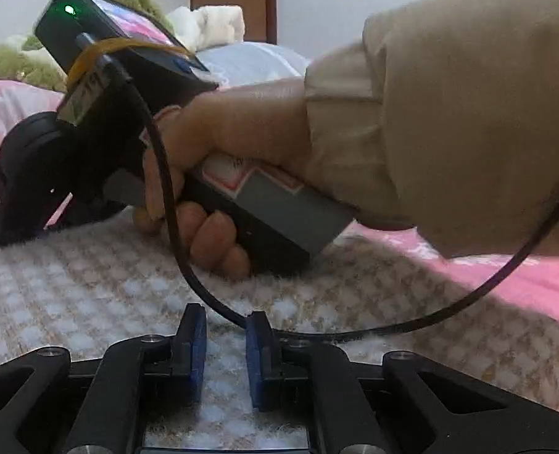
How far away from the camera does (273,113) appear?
0.576ft

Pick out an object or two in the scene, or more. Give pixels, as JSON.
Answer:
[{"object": "beige sleeve", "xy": [503, 87]}, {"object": "black cable", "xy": [503, 279]}, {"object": "fuzzy beige-and-white checked garment", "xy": [102, 291]}]

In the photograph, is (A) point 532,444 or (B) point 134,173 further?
(B) point 134,173

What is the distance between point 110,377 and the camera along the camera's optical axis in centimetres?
8.2

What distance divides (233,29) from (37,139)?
0.676 meters

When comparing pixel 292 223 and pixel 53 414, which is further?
pixel 292 223

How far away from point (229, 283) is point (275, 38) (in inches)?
91.85

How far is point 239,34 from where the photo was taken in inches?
31.79

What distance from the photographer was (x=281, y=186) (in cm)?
18.2

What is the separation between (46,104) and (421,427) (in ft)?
1.897

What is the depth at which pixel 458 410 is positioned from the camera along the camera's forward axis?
8.1cm

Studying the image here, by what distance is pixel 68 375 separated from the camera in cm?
8.6

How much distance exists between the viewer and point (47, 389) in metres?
0.076

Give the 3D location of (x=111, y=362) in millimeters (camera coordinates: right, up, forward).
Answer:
(-34, -28, 88)

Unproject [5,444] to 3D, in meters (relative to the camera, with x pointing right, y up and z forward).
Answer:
(-0.041, -0.034, 0.057)

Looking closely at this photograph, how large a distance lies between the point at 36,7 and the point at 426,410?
108.62 inches

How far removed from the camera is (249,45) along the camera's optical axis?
0.765m

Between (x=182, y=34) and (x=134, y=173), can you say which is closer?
(x=134, y=173)
